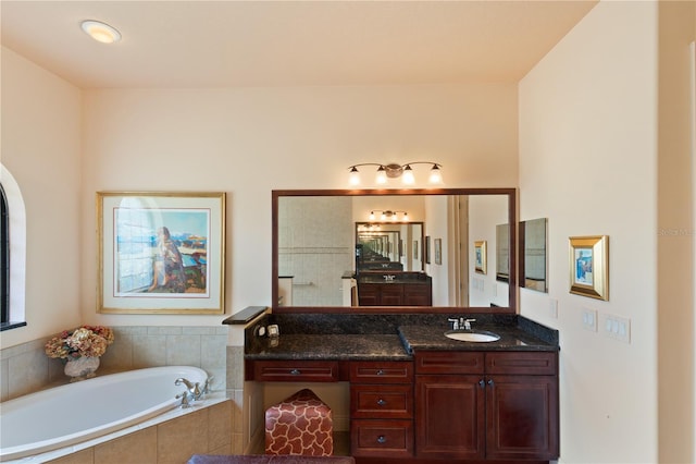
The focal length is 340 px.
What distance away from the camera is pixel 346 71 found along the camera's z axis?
250cm

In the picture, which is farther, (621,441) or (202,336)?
(202,336)

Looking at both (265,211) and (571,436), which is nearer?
(571,436)

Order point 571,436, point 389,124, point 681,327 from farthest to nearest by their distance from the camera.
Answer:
1. point 389,124
2. point 571,436
3. point 681,327

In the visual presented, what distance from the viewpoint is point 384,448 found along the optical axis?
7.21 feet

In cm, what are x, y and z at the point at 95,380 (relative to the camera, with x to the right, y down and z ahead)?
(-183, 107, 246)

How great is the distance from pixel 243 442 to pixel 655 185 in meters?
2.68

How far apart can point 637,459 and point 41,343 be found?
363 cm

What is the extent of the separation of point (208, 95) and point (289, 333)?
2038 millimetres

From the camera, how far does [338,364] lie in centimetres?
226

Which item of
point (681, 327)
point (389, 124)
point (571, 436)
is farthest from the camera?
point (389, 124)

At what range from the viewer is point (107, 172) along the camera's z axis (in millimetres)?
2775

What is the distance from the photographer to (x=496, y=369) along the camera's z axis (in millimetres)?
2197

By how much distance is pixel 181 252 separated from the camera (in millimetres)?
2744

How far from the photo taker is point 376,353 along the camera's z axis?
2266 mm

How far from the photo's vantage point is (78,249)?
9.05 feet

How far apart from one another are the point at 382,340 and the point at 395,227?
2.93ft

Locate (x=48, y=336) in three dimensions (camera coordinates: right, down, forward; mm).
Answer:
(-2189, 759, 2488)

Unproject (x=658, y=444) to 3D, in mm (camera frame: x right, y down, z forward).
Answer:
(1338, 916, 1468)

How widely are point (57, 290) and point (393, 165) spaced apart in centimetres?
273

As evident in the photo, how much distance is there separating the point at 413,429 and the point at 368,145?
80.9 inches

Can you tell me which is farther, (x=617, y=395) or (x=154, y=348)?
(x=154, y=348)

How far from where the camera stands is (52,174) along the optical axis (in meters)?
2.52
